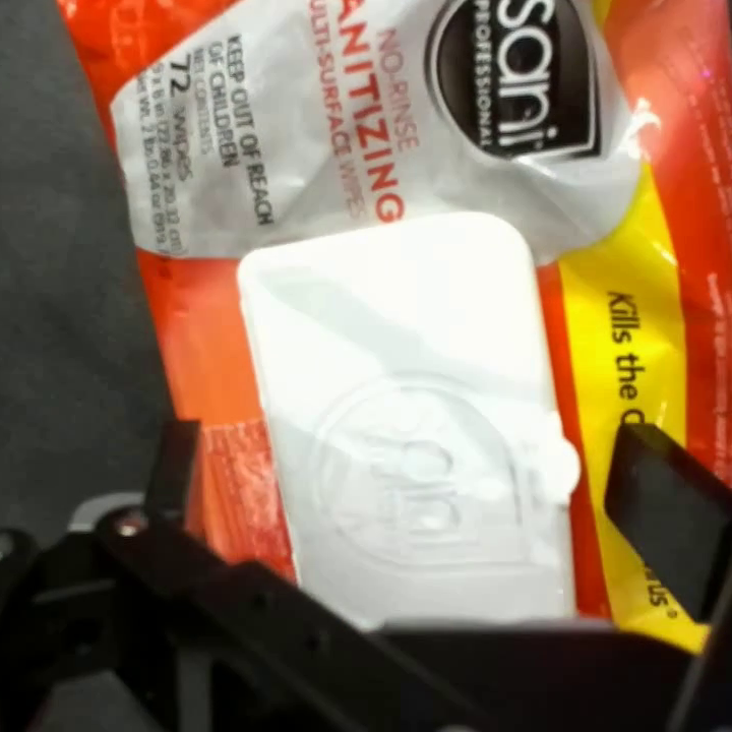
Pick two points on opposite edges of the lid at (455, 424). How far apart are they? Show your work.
Actual size ~ 6.6 cm
Edge pixels: (275, 460), (555, 405)
Apparent size = sqrt((555 - 275)**2 + (460 - 405)**2) = 285 px
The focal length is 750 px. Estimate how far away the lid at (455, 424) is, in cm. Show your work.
Depth = focal length * actual size / apparent size = 750 * 6.6 / 285 = 17.4 cm
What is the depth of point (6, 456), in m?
0.269
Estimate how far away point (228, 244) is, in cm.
18.5
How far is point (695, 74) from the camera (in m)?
0.148
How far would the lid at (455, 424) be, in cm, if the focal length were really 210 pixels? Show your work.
Depth = focal length * actual size / apparent size = 210 * 6.6 / 285 = 4.9 cm
